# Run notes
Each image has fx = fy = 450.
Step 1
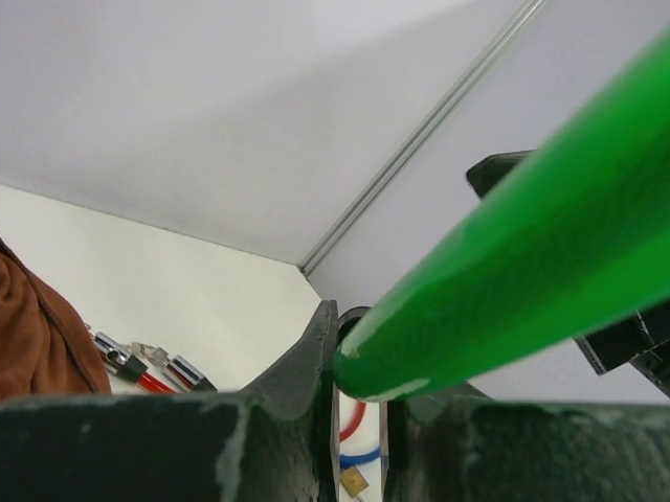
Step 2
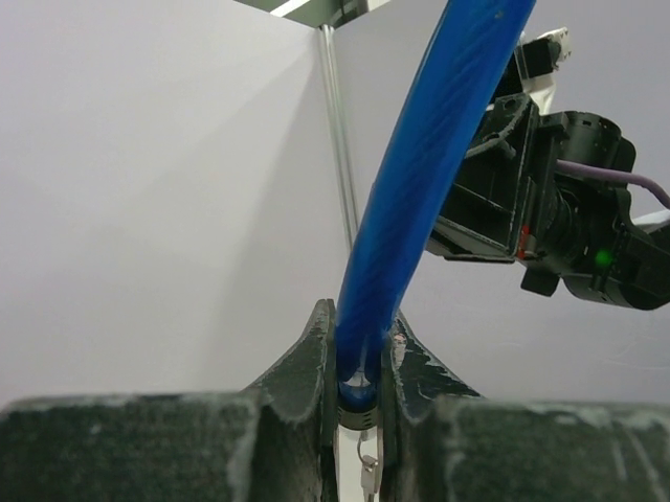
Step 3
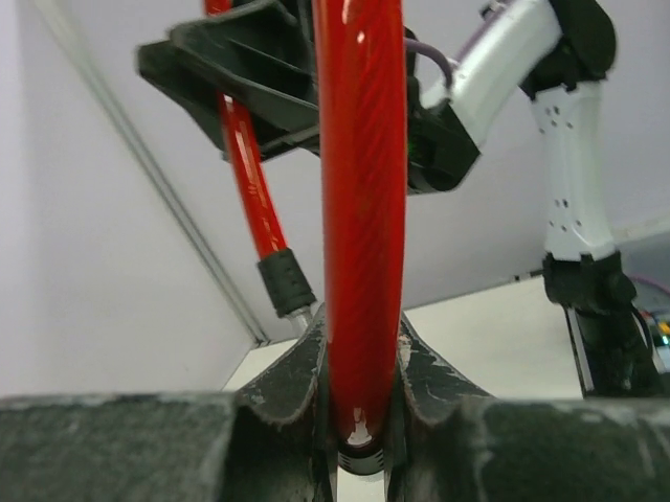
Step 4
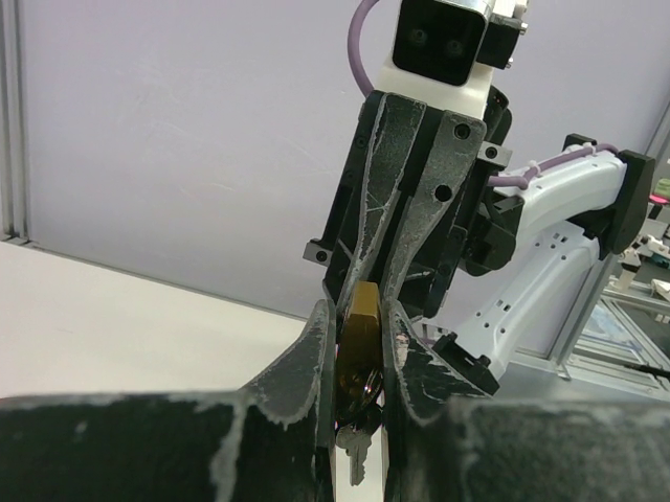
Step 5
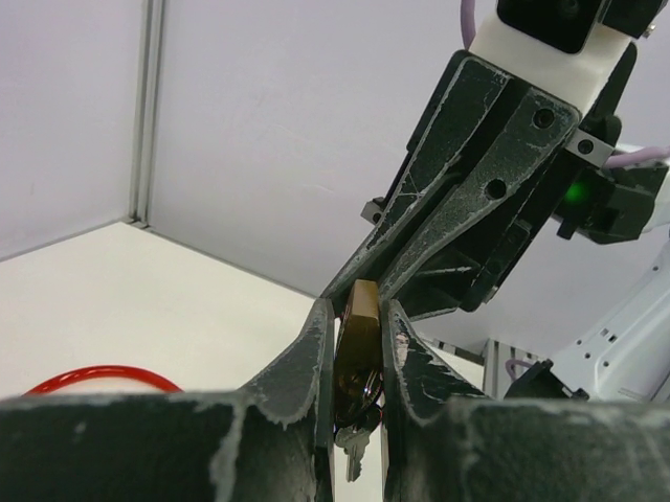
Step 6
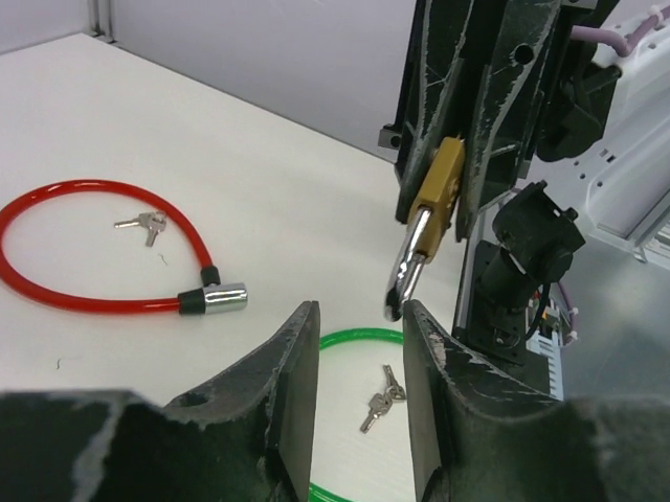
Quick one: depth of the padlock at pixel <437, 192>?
Approximately 14.8 centimeters
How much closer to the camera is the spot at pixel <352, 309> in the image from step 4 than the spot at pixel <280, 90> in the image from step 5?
64.0 centimeters
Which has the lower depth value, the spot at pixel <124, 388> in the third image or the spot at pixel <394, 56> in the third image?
The spot at pixel <394, 56> in the third image
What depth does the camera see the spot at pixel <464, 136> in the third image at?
Approximately 36.5 centimeters
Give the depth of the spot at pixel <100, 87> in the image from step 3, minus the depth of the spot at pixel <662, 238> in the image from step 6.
15.9 centimeters
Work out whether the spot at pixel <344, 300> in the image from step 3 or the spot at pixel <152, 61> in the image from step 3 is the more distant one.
The spot at pixel <152, 61> in the image from step 3
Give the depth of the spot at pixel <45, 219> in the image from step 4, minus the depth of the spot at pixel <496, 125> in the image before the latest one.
68.6 centimeters
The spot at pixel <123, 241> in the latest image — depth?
Approximately 47.2 centimeters
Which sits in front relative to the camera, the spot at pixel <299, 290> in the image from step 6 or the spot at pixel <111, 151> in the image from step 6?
The spot at pixel <299, 290> in the image from step 6
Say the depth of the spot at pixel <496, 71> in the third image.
Approximately 39.7 centimeters
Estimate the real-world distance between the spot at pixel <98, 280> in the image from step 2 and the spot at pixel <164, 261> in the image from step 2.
Approximately 10.6 centimeters
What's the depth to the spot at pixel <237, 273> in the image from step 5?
Approximately 79.5 centimeters
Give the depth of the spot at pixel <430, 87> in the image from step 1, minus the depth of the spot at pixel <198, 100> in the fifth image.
14.5 centimeters
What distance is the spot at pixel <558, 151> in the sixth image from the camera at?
Approximately 31.2 centimeters
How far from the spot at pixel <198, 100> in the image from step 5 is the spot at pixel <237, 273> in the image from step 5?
Approximately 31.9 centimeters
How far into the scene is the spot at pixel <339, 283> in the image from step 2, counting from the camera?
Approximately 107.5 centimeters
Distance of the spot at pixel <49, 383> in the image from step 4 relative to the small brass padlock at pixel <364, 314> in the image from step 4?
Approximately 54.0 centimeters
